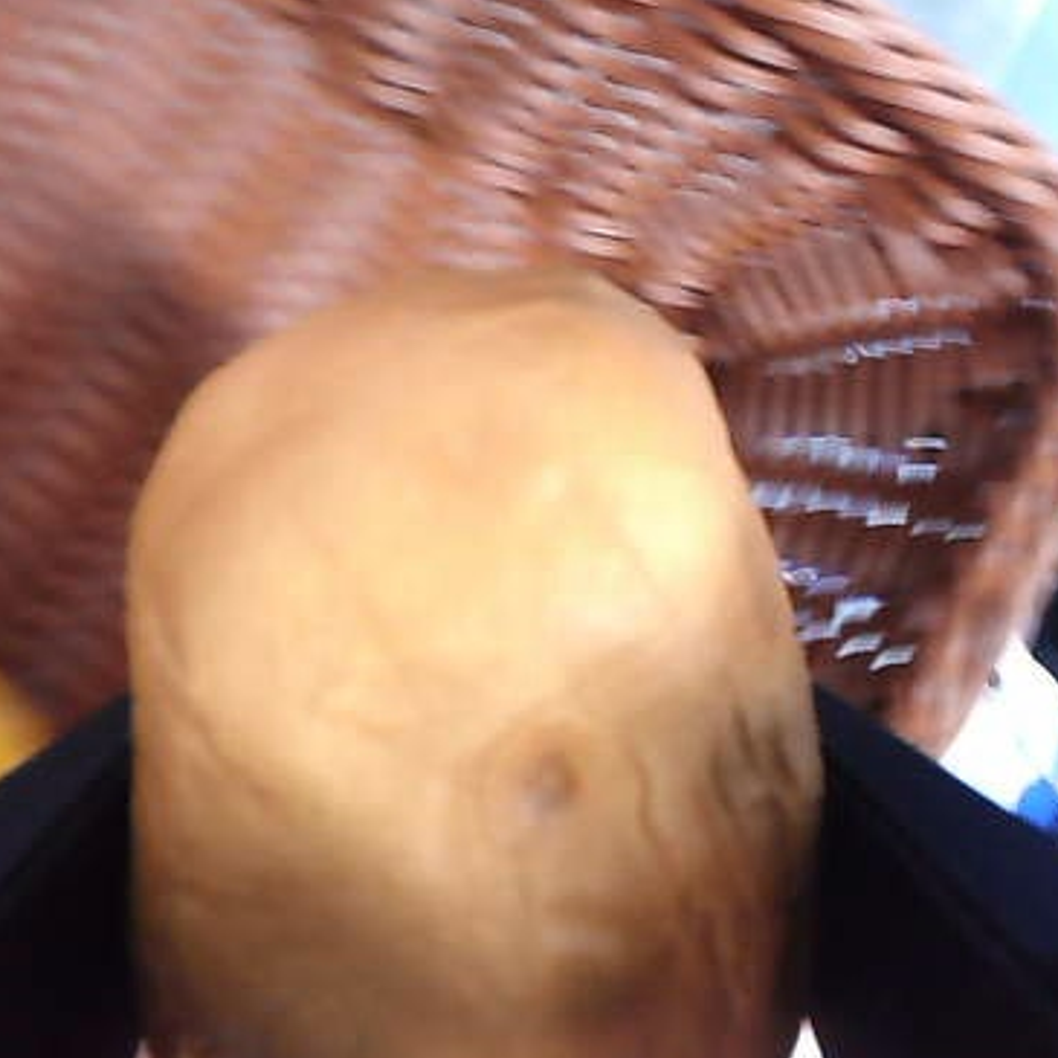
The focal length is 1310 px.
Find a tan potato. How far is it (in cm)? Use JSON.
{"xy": [479, 781], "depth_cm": 8.6}
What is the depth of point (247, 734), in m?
0.088
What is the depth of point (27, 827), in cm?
9.9
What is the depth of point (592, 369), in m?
0.097
